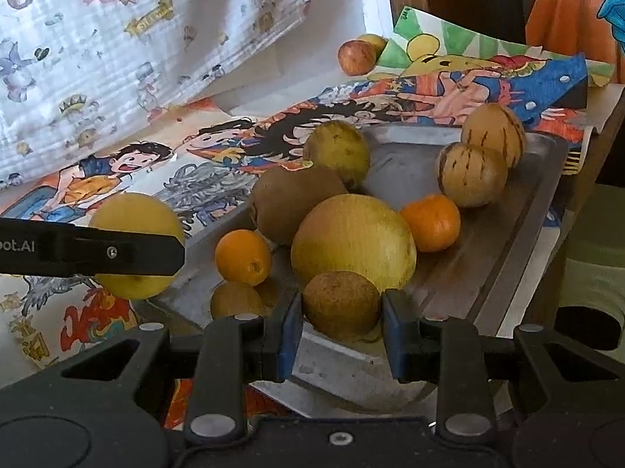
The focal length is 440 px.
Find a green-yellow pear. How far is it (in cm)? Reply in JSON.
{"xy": [339, 150], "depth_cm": 31.3}
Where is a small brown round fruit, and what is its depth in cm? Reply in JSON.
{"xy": [341, 306], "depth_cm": 12.1}
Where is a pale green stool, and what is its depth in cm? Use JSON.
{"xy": [610, 265], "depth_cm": 60.2}
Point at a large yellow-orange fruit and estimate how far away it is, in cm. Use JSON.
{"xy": [353, 242], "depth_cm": 19.9}
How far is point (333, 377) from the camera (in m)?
0.18
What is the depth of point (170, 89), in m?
0.53
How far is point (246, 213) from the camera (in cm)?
31.1
